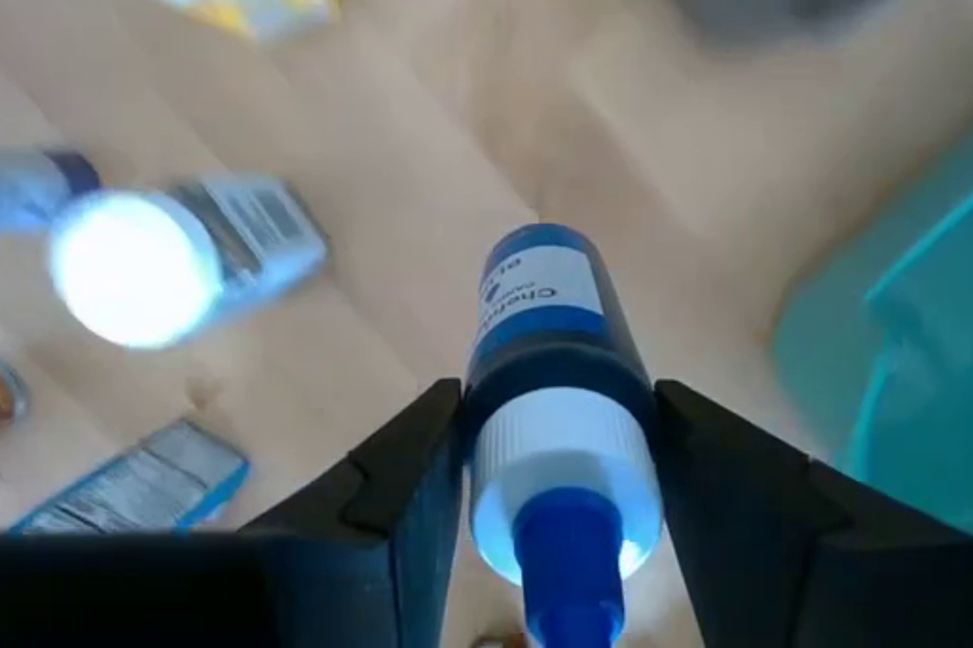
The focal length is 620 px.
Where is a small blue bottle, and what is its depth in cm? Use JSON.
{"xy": [566, 493], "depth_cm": 7.9}
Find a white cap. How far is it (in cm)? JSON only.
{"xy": [135, 262], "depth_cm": 17.0}
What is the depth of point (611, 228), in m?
0.268
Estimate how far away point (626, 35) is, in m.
0.253
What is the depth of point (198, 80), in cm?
26.6
